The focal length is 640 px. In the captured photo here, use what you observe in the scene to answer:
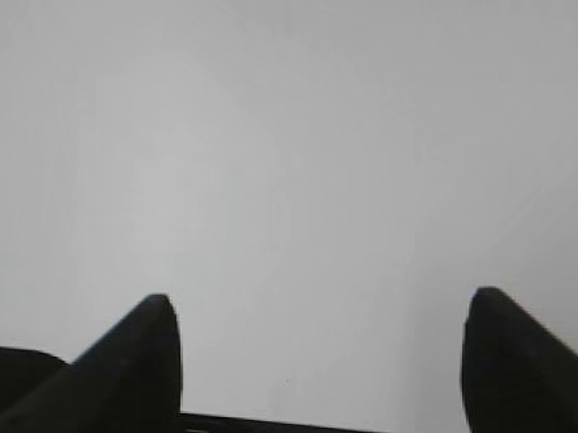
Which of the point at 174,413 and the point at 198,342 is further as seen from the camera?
the point at 198,342

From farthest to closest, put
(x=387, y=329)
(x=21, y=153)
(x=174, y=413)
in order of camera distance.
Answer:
(x=21, y=153), (x=387, y=329), (x=174, y=413)

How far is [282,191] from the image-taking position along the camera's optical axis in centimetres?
36.8

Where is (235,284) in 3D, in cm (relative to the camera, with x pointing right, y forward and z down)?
(-3.0, 35.9, 3.8)

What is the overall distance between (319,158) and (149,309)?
268 millimetres

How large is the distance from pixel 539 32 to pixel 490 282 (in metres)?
0.154

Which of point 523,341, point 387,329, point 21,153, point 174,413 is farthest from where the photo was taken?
point 21,153

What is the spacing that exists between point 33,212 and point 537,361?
338mm

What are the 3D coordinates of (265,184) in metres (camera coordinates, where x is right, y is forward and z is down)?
(-0.013, 0.370, -0.018)

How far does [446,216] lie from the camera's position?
14.13 inches

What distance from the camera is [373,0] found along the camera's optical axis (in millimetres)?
388

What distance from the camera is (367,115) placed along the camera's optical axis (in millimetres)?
374

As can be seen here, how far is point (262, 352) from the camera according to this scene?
351mm

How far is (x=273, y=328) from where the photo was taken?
35.3cm

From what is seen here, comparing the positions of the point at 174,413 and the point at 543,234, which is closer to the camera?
the point at 174,413

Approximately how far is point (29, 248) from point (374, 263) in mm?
192

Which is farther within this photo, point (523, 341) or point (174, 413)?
point (174, 413)

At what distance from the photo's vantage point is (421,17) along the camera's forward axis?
0.384 meters

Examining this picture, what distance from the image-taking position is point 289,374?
0.348 m

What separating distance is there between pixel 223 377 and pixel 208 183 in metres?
0.107

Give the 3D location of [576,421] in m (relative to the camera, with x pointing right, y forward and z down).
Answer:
(0.034, 0.075, 0.024)

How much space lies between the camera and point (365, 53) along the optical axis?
0.382 m

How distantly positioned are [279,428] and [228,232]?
11.0 cm
